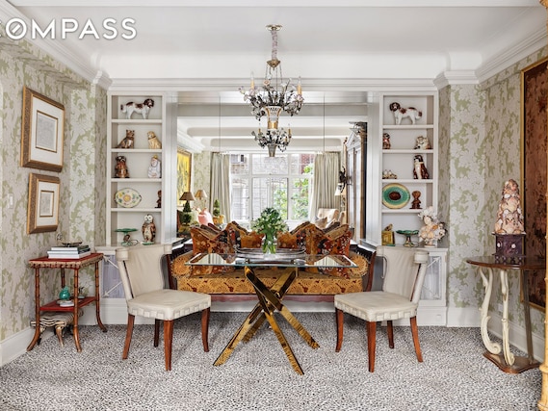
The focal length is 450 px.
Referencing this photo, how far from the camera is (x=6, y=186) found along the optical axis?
11.7 feet

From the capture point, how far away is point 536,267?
3.25 m

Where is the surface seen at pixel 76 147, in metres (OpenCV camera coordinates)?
(-2.09, -0.61, 4.72)

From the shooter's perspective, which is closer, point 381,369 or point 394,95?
point 381,369

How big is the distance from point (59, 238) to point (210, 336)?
1807 mm

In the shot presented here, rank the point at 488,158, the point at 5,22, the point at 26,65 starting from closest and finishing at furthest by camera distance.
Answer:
the point at 5,22, the point at 26,65, the point at 488,158

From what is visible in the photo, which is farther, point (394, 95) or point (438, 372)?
point (394, 95)

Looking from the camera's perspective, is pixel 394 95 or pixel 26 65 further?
pixel 394 95

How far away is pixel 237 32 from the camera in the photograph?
4182 mm

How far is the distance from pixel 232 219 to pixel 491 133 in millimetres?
7541

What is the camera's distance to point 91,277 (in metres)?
4.76

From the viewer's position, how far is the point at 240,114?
7.84 metres

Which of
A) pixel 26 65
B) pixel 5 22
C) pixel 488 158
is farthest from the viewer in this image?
pixel 488 158

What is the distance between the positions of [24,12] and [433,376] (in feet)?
13.8

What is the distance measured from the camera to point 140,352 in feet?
12.4

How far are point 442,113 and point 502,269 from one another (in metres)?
2.16

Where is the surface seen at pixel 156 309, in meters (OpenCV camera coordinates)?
(-0.90, 0.80, 3.42)

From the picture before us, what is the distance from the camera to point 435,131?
5006 mm

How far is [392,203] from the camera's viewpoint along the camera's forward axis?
5176mm

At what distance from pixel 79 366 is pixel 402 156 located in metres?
3.98

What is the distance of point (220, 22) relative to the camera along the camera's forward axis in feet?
13.0

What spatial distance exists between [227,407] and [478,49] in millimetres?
4199

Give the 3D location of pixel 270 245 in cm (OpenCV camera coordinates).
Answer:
(-3, 34, 374)
